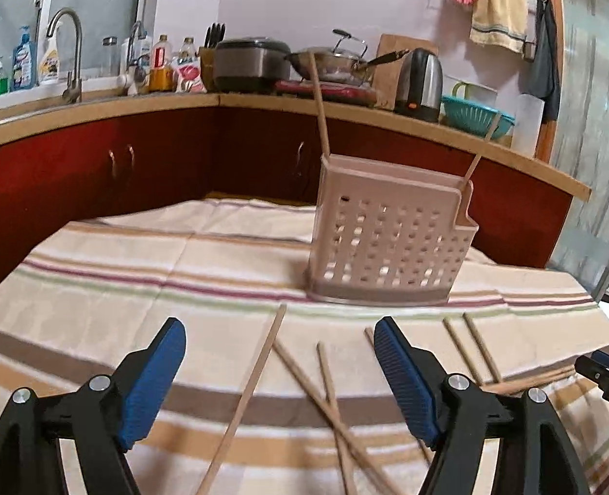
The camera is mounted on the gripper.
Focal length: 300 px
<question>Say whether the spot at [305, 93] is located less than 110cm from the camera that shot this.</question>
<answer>yep</answer>
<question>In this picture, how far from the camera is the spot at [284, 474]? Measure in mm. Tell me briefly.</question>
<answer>In this image, the depth of the spot at [284, 474] is roughly 155mm.</answer>
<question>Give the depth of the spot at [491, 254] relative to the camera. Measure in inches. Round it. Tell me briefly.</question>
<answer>The estimated depth of the spot at [491, 254] from the camera is 27in.</answer>
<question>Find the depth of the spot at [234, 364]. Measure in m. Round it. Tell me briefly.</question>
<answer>The distance between the lens and the spot at [234, 364] is 0.23m.</answer>
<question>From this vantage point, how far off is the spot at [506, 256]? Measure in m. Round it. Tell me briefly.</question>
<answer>From the lens, the spot at [506, 256] is about 0.66m away.</answer>
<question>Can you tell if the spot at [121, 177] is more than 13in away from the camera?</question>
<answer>yep</answer>
